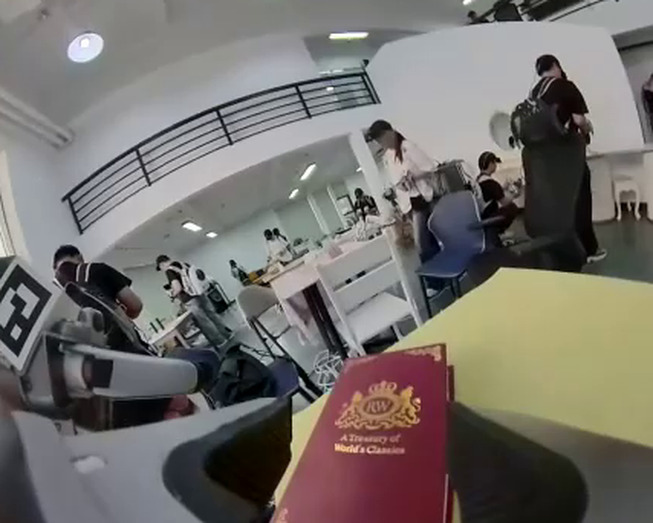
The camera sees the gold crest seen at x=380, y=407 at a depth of nine inches.
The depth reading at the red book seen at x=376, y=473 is six inches.
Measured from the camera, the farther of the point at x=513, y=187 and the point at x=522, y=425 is the point at x=513, y=187.
